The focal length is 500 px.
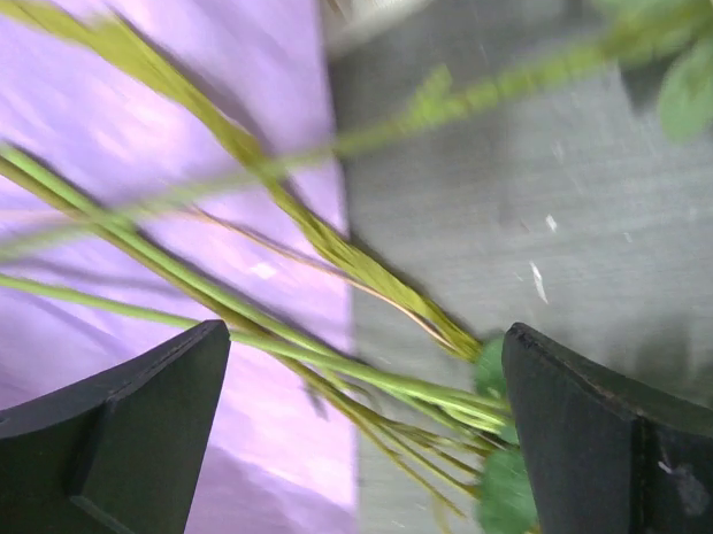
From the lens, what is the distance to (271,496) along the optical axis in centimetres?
28.9

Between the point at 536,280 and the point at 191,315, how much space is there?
0.145 m

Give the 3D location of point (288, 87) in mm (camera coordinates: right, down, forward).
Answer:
(-21, -56, 156)

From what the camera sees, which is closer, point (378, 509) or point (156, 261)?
point (156, 261)

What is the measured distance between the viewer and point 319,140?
16.7cm

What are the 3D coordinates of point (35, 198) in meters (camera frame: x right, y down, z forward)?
(-0.127, -0.027, 0.199)

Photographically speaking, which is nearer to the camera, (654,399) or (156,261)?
(654,399)

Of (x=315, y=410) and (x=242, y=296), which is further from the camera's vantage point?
(x=315, y=410)

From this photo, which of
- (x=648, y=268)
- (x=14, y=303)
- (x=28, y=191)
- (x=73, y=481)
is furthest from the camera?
(x=14, y=303)

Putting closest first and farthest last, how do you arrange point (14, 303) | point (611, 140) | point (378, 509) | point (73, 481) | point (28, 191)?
point (73, 481)
point (611, 140)
point (28, 191)
point (14, 303)
point (378, 509)

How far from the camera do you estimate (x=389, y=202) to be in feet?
0.576

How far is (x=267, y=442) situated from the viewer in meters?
0.261

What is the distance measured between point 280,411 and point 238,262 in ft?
0.284

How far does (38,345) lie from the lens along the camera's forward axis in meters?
0.249

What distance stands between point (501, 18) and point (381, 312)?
0.113m

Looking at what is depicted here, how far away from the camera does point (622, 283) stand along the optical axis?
17.6 cm

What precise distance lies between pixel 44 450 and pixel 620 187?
16.5 cm

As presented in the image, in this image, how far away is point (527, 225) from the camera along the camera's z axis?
17.1 cm

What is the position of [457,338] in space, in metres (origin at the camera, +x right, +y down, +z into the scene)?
(0.041, 0.029, 0.201)

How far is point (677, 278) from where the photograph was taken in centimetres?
17.1

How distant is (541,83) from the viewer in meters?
0.146

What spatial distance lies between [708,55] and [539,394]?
0.333ft

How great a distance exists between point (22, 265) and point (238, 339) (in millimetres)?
102
